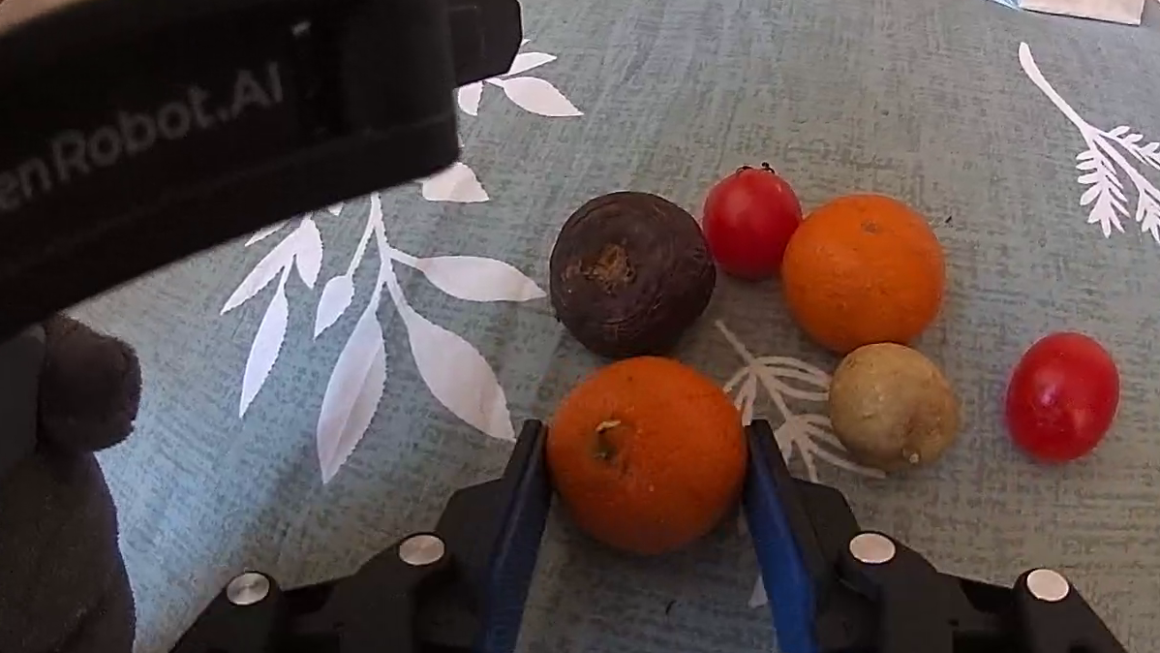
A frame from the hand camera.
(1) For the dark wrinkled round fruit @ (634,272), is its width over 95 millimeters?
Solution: No
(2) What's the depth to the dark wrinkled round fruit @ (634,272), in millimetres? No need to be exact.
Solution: Roughly 133 millimeters.
